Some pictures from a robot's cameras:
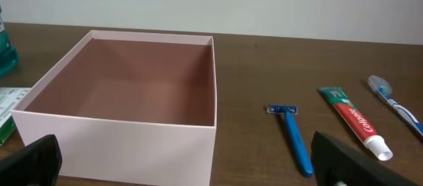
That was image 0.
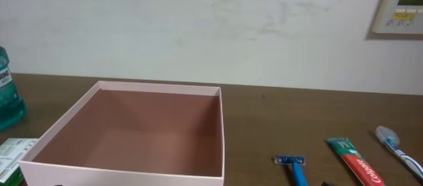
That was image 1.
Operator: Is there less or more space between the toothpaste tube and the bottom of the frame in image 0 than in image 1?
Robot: More.
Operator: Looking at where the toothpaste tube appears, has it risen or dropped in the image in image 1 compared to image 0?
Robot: Dropped.
